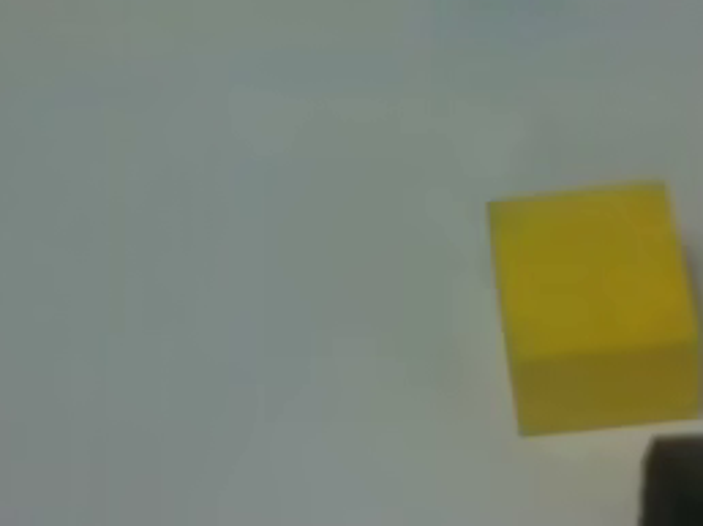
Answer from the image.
Taking point [366, 491] as the reference, how far behind it is point [241, 66] in depth, in cm? 7.1 cm
What's the range from the camera to point [282, 486], in cm? 38.0 cm
Give me the range from the camera to point [205, 137]. [cm] 43.6 cm
Which is the far one, point [418, 486] or point [47, 20]? point [47, 20]
Please tell me the depth of point [252, 162] as seen from the camera. [cm] 43.0 cm
Estimate the true distance between point [47, 20] and point [366, 491]. [cm] 17.6 cm
Distance from point [241, 66] to point [252, 162], in cm? 3.3 cm
